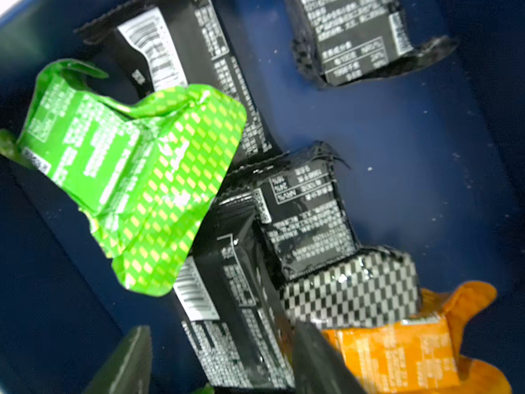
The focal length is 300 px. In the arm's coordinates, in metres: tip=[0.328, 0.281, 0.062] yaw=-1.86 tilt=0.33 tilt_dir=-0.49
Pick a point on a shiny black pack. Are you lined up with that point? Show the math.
Shiny black pack: pixel (241, 302)
Going straight down, the gripper lands at: (217, 305)
Offset right in the picture ≈ 0.010 m
Offset up in the picture ≈ 0.003 m
Picture right, in the arm's axes = (cos(yaw), sin(yaw)) = (cos(-1.86), sin(-1.86)) = (-0.285, -0.958)
Picture up, in the arm's axes = (-sin(yaw), cos(yaw)) = (0.958, -0.285)
Move = offset right × picture right + offset up × picture up = 0.010 × (-0.285, -0.958) + 0.003 × (0.958, -0.285) = (0.000, -0.010) m
Goal = tip + move = (0.328, 0.281) + (0.000, -0.010) = (0.328, 0.271) m
Distance to move = √(0.000² + (-0.010)²) = 0.010 m
Lined up (within 0.02 m)? 0.010 < 0.02, so yes
